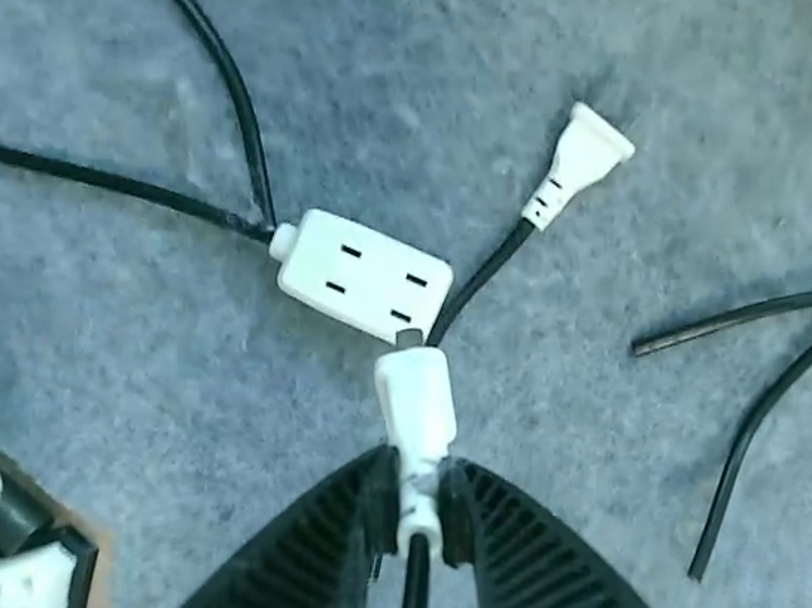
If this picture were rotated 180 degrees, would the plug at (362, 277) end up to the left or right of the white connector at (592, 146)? right
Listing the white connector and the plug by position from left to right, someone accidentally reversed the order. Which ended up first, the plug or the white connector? the white connector
